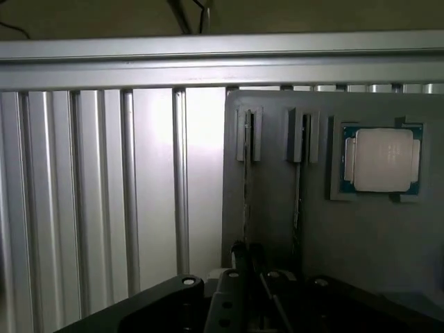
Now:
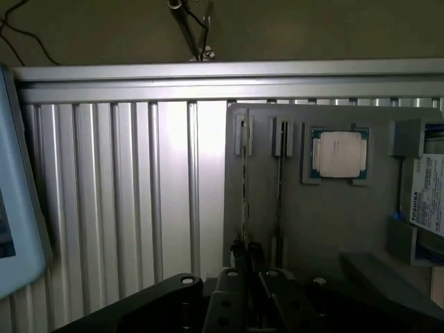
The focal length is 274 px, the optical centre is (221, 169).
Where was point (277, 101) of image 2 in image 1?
[294, 88]
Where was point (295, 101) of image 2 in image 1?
[319, 88]
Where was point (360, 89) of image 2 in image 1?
[407, 72]
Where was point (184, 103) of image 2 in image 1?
[169, 90]
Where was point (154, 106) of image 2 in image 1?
[129, 95]
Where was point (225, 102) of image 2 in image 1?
[223, 89]
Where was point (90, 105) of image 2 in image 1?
[43, 93]
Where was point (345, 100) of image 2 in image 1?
[386, 87]
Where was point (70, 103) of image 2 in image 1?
[16, 91]
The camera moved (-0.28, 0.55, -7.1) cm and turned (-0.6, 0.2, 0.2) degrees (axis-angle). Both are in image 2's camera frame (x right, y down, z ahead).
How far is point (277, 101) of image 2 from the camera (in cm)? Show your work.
Same point in image 1: (294, 88)
Lens distortion: small
With the camera's turn undone = (294, 88) rotated by (0.6, -0.2, -0.2) degrees = (293, 85)
Shift in x = 293 - 277 = 16 px
Pixels from centre = 293 - 221 = 72 px
Depth = (focal length × move right - pixels from centre × move ahead) / shift = (274 × (-0.28) - 72 × (-7.1)) / 16 = (-76.72 - (-511.2)) / 16 = 434.48 / 16 = 27.2 cm
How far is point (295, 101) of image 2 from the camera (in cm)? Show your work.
Same point in image 1: (319, 88)
Lens distortion: small
With the camera's turn undone = (319, 88) rotated by (0.6, -0.2, -0.2) degrees = (318, 85)
Shift in x = 318 - 295 = 23 px
Pixels from centre = 318 - 221 = 97 px
Depth = (focal length × move right - pixels from centre × move ahead) / shift = (274 × (-0.28) - 97 × (-7.1)) / 23 = (-76.72 - (-688.7)) / 23 = 611.98 / 23 = 26.6 cm
